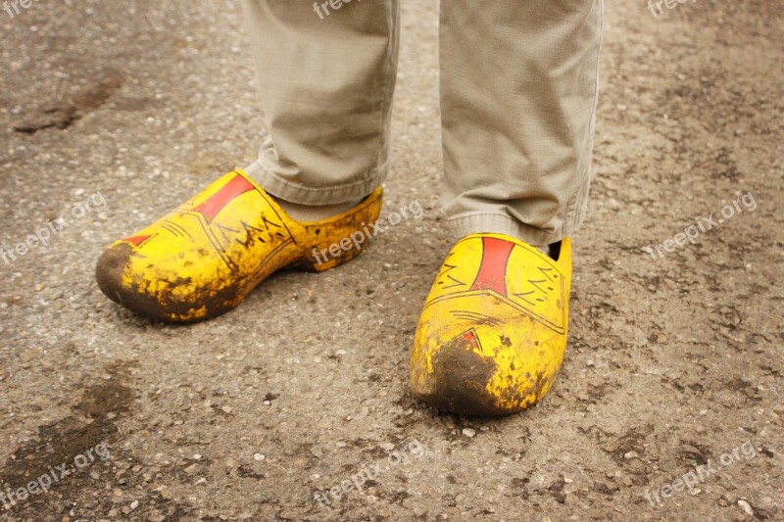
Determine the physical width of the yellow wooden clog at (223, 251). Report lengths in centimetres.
11.9
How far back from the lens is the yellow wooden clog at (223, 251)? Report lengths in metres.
1.198
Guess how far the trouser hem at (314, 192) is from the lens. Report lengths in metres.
1.228
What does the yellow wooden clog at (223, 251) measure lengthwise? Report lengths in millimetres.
285
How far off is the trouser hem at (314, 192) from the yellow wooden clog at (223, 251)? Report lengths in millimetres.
108
